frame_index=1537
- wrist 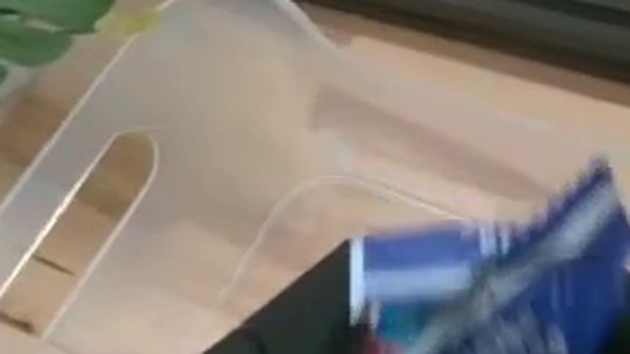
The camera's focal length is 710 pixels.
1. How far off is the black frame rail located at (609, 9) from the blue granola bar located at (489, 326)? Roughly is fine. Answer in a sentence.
I'd say 0.18 m.
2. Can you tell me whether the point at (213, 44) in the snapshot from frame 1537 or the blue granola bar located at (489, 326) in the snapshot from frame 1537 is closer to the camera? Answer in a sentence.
The blue granola bar located at (489, 326) in the snapshot from frame 1537 is closest.
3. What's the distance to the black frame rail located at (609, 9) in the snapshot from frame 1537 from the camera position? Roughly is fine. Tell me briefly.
0.22 m or so.
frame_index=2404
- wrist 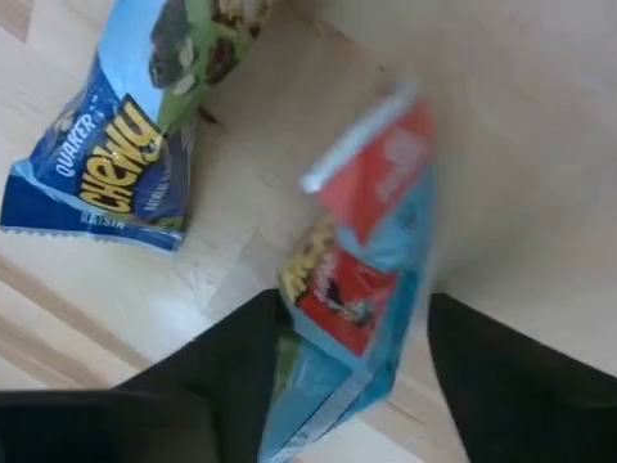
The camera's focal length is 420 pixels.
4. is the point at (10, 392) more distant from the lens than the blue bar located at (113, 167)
no
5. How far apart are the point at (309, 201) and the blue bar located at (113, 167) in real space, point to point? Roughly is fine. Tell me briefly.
Approximately 0.04 m.
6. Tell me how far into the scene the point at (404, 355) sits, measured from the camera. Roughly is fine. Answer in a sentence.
The point at (404, 355) sits about 0.11 m away.
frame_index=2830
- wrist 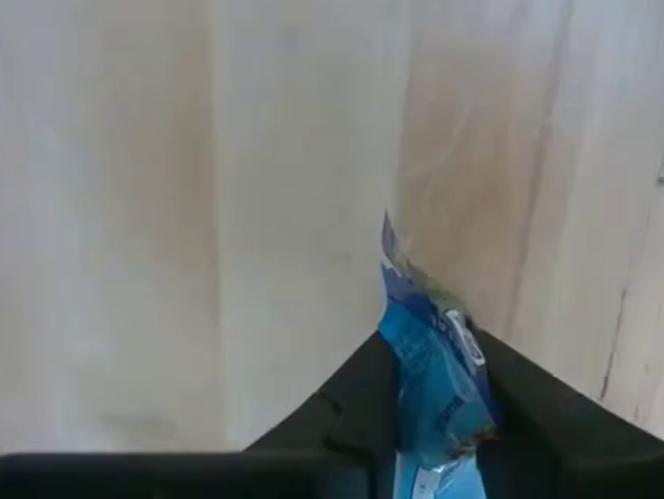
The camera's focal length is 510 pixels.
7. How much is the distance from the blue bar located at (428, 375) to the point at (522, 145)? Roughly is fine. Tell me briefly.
About 0.06 m apart.
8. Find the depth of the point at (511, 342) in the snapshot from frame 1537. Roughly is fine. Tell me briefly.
Approximately 0.08 m.
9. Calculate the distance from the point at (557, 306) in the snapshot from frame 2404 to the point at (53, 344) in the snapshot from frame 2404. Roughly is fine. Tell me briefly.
0.16 m or so.
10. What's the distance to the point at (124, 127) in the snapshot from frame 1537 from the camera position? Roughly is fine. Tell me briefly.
0.27 m from the camera.
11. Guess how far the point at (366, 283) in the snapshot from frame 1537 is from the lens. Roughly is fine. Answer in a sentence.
The point at (366, 283) in the snapshot from frame 1537 sits about 0.08 m away.
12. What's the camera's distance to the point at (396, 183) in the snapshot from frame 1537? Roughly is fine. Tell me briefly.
0.22 m, roughly.
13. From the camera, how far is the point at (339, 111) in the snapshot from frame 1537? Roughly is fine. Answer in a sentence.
It's 0.24 m away.
